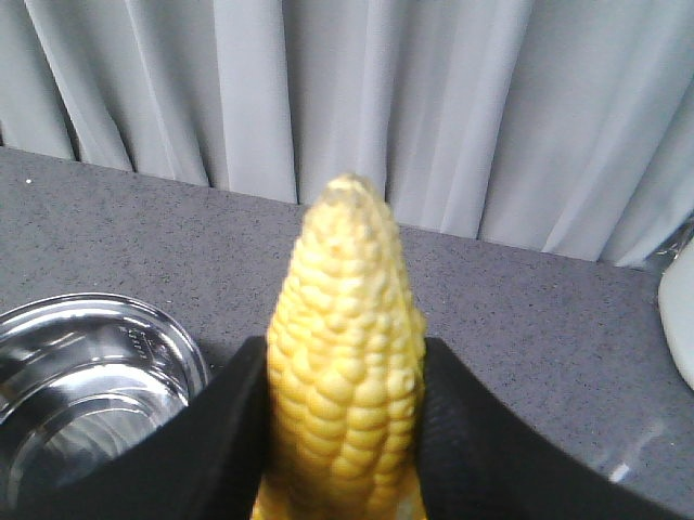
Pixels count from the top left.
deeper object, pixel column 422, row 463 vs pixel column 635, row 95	pixel column 635, row 95
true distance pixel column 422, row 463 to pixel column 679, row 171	23 inches
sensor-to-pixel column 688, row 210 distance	23 inches
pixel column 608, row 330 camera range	24 inches
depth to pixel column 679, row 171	23 inches
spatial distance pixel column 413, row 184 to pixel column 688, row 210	12 inches
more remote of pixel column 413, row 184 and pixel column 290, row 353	pixel column 413, row 184
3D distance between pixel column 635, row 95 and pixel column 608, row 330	10 inches
